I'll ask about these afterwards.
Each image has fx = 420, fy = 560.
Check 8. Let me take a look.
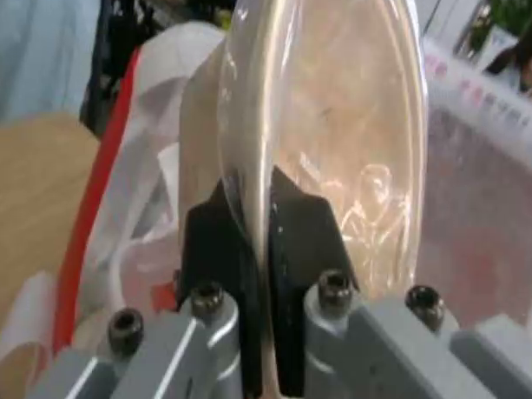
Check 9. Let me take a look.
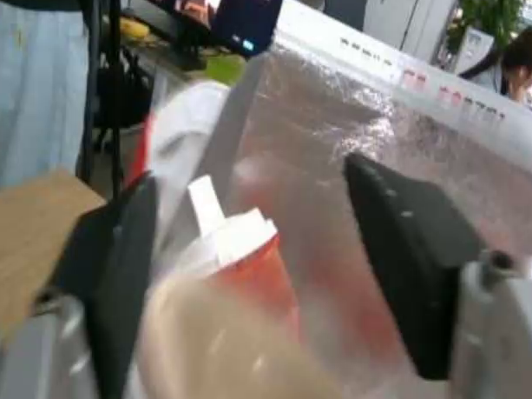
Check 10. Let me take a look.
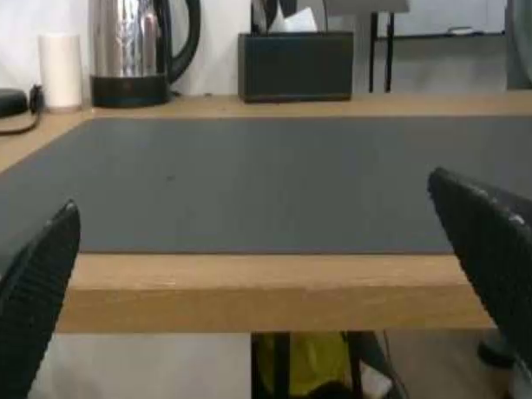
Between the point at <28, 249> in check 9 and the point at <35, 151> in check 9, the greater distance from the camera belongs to the point at <35, 151> in check 9.
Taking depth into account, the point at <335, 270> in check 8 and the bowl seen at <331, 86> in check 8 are 3.6 inches apart.
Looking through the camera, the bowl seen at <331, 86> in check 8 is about 7.3 inches away.
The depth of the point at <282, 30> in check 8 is 4.8 inches.
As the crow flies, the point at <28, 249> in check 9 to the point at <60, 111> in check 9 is 17.0 inches.
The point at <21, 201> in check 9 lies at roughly 20.0 inches from the camera.
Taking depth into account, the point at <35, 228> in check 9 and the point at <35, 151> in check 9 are 15.2 inches apart.
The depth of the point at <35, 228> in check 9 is 19.1 inches.
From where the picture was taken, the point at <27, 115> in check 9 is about 30.4 inches away.
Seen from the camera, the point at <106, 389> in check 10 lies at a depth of 39.9 inches.
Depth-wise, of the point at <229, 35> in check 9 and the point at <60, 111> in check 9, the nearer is the point at <60, 111> in check 9.
